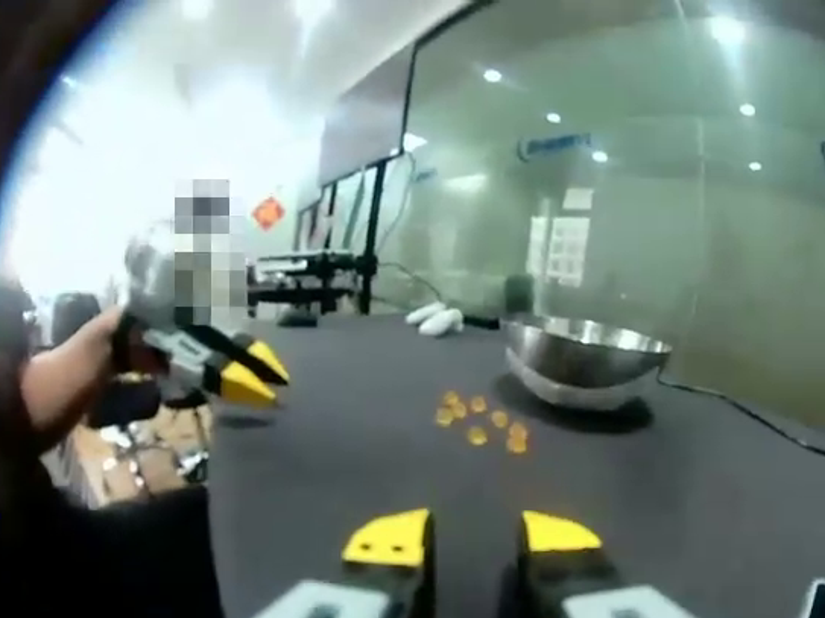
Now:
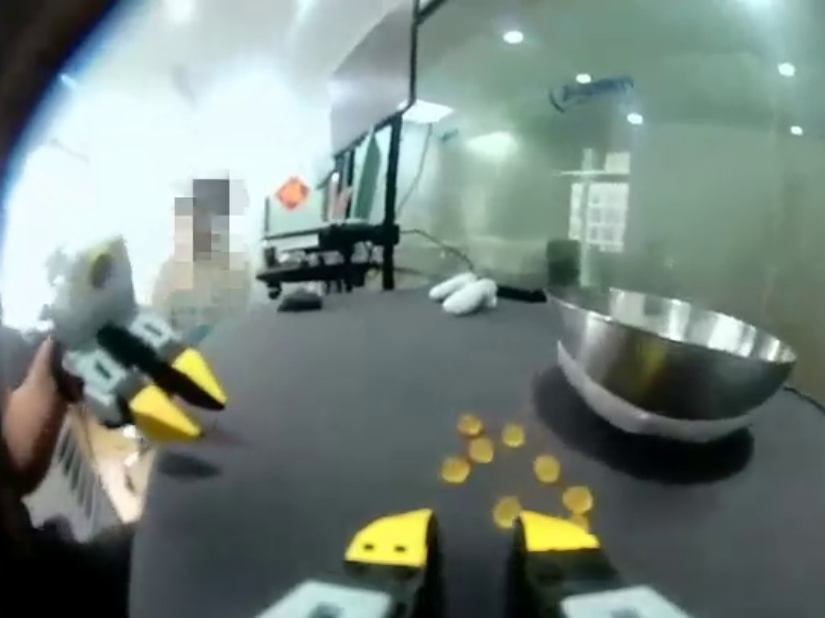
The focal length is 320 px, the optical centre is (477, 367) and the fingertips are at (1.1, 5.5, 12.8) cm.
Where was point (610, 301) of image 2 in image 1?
[545, 321]
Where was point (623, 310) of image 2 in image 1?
[555, 327]
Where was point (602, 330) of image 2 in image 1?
[536, 338]
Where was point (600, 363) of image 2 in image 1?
[535, 359]
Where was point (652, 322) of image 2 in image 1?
[575, 334]
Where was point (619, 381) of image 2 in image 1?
[546, 368]
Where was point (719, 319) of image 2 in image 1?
[623, 333]
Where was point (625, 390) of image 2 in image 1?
[550, 373]
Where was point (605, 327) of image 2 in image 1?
[538, 336]
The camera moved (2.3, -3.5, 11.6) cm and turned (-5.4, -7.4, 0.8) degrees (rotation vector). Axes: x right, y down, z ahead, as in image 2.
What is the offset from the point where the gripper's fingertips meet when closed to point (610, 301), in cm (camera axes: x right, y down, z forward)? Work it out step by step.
Match in image 1: (545, 321)
Lens distortion: too large to triangulate
Estimated depth ≈ 28.0 cm
Right of the camera ≈ 12.6 cm
Down from the camera ≈ -6.3 cm
From the fingertips = (right, down, depth) - fingertips = (12.6, -6.3, 28.0) - (1.1, 5.5, 12.8) = (11.5, -11.8, 15.2) cm
Would closing now pinch that exact spot? no
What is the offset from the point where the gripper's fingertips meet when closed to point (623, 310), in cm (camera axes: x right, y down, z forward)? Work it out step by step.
Match in image 1: (555, 327)
Lens distortion: too large to triangulate
Estimated depth ≈ 27.9 cm
Right of the camera ≈ 13.9 cm
Down from the camera ≈ -5.5 cm
From the fingertips = (right, down, depth) - fingertips = (13.9, -5.5, 27.9) - (1.1, 5.5, 12.8) = (12.8, -11.0, 15.1) cm
Would closing now pinch that exact spot? no
